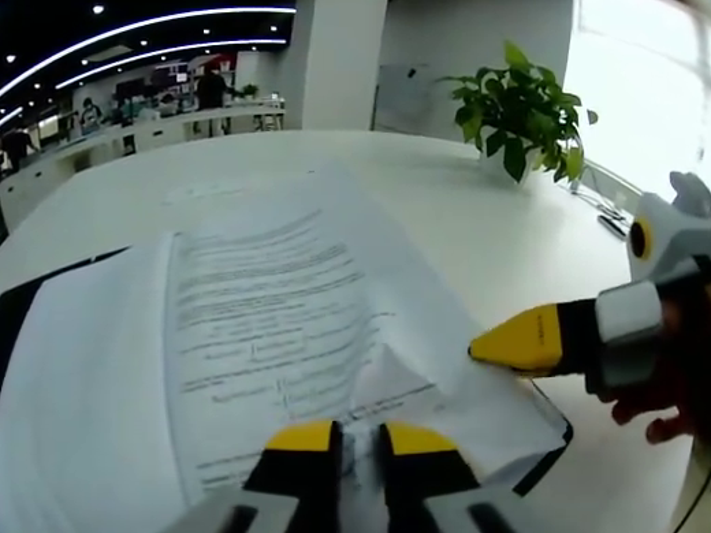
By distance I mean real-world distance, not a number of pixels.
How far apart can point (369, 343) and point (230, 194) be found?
303mm

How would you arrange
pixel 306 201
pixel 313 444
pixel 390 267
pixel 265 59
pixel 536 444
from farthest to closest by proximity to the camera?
pixel 265 59
pixel 306 201
pixel 390 267
pixel 536 444
pixel 313 444

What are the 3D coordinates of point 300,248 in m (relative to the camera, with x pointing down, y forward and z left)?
(-0.016, 0.238, 0.046)

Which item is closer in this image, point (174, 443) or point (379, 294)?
point (174, 443)

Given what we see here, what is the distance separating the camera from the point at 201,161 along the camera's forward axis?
51.7 cm

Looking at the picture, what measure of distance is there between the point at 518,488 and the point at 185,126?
2.533m

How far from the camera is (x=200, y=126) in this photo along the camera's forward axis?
11.795ft

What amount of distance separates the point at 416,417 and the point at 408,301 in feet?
0.288

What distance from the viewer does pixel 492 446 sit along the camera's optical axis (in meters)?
0.106

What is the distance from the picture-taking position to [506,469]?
0.098 meters

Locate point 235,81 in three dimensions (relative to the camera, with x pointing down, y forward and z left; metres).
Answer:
(-4.402, 5.304, 2.790)

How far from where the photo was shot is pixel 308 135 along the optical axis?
31.96 inches

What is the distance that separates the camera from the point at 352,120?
263.6 centimetres

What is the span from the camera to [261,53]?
5199 millimetres

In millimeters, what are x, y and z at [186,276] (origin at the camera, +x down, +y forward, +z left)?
(5, 189, 127)

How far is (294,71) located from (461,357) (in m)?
3.017

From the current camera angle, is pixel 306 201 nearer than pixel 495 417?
No

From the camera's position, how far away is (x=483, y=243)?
0.307m

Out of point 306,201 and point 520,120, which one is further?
point 520,120

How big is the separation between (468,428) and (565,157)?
0.740 m

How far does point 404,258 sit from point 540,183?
0.803m

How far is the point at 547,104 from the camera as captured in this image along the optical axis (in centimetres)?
47.0

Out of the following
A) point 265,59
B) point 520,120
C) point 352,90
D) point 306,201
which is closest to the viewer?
point 306,201
